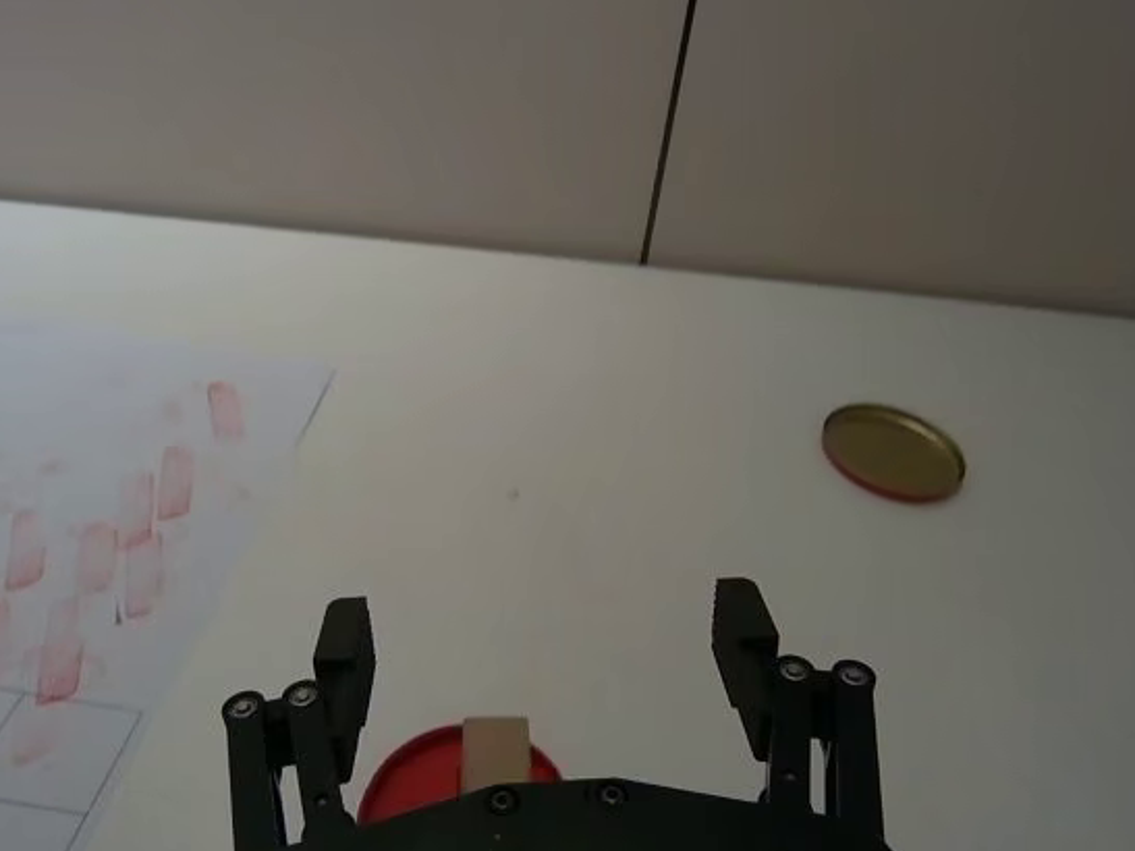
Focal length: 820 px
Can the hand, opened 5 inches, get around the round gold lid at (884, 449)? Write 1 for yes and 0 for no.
1

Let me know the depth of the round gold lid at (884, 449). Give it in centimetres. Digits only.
37.8

